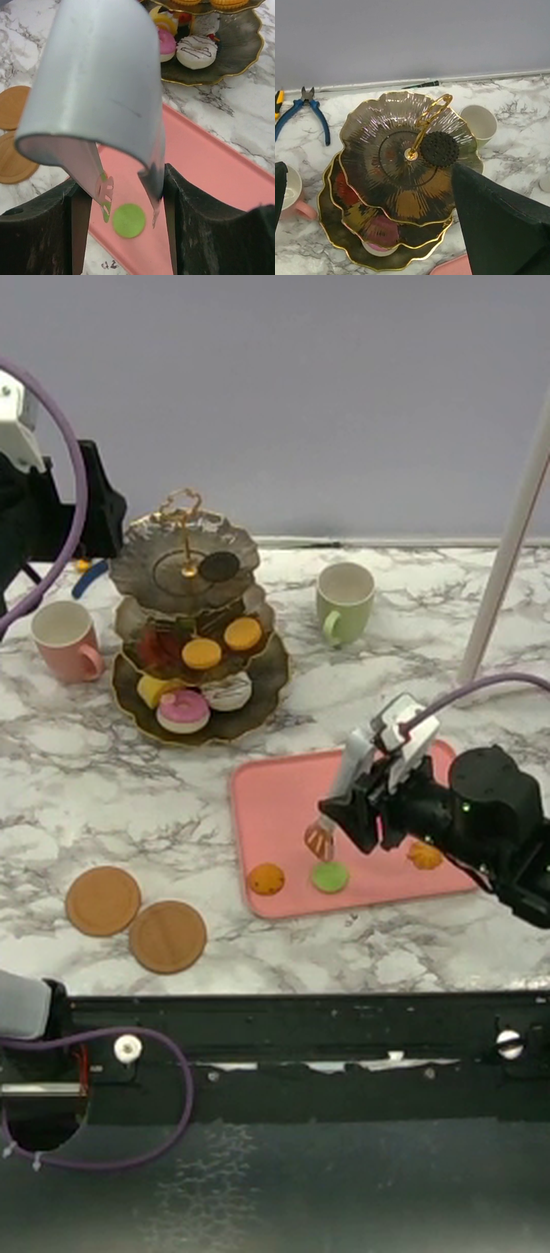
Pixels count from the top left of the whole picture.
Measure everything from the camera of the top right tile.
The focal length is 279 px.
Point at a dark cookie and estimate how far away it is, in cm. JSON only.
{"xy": [439, 149], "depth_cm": 34.7}
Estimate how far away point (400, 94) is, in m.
0.361
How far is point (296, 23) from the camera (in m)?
0.498
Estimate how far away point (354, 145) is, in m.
0.319
